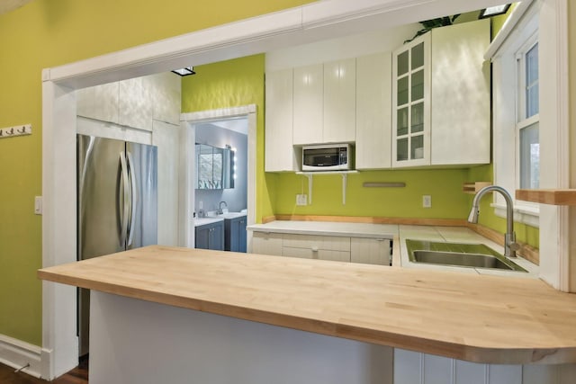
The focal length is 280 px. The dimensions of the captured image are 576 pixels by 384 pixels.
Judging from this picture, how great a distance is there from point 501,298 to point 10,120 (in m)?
3.13

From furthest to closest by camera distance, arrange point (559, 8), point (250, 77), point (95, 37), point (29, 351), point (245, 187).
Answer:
point (245, 187) → point (250, 77) → point (29, 351) → point (95, 37) → point (559, 8)

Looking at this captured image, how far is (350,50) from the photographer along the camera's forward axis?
2951mm

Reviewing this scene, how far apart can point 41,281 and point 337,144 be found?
263 centimetres

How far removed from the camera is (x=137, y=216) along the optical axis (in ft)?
8.64

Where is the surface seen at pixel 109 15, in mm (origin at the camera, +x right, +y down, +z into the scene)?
(-1059, -1045, 1669)

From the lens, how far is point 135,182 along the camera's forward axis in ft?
8.54

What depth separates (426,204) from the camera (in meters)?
2.83

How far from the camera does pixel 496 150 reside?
202 cm

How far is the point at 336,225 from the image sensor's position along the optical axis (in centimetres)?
289

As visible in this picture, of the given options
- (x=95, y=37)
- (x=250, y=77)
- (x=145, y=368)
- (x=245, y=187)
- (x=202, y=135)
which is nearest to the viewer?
(x=145, y=368)

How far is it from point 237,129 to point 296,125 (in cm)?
306

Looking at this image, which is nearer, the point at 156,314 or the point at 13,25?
the point at 156,314

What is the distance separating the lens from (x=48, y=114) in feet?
6.22

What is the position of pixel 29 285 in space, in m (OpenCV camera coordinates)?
(-1.88, 0.68, 2.05)

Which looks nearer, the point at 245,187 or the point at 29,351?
the point at 29,351

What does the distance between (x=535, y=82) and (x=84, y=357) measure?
369 centimetres

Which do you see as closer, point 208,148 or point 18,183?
point 18,183

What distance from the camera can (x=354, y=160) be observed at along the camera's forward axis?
2.89 meters

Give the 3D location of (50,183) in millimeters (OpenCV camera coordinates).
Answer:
(-1598, -55, 1897)

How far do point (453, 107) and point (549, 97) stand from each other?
141cm

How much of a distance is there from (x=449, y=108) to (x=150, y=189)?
2.79m

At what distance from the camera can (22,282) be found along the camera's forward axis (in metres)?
2.08
